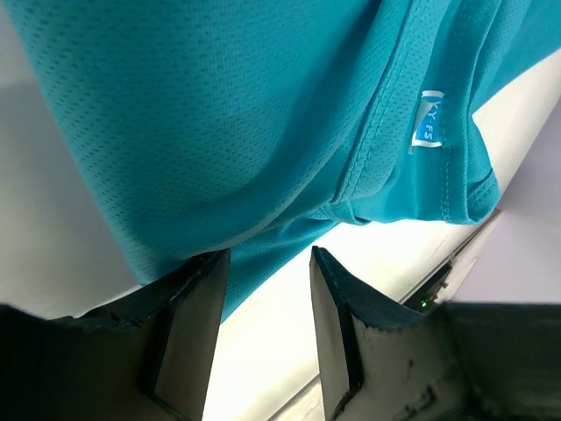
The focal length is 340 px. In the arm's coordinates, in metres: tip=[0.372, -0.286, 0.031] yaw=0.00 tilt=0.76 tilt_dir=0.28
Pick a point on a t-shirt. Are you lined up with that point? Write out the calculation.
T-shirt: at (248, 126)
Spot straight below the gripper: (260, 244)
Offset right in the picture ~ -0.010 m
Offset up in the picture ~ 0.064 m
Picture right, in the arm's axes = (cos(yaw), sin(yaw)) = (cos(0.00), sin(0.00)) = (1.000, 0.000)
Picture up, in the arm's axes = (-sin(yaw), cos(yaw)) = (0.000, 1.000)
Move = offset right * picture right + offset up * picture up = -0.010 * (1.000, 0.000) + 0.064 * (0.000, 1.000) = (-0.010, 0.064) m
New position = tip + move = (0.372, -0.286) + (-0.010, 0.064) = (0.362, -0.222) m
Length of the move = sqrt((-0.010)**2 + 0.064**2) = 0.065 m
Lined up (within 0.02 m)? 0.065 >= 0.02, so no
